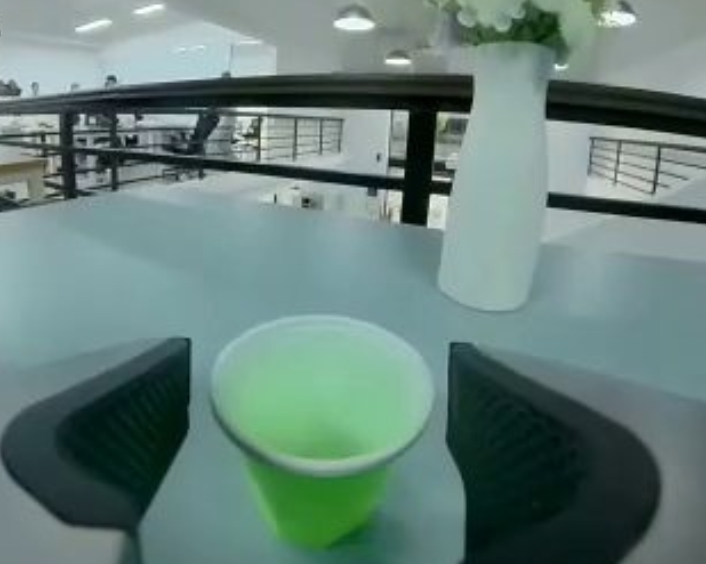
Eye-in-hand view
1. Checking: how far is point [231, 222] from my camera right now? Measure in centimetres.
53.2
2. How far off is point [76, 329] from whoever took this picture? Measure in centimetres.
24.3
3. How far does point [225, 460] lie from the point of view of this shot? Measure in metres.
0.170
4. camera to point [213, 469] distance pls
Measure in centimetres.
16.4
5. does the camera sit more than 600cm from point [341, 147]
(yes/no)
yes
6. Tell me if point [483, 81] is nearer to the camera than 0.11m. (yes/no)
no
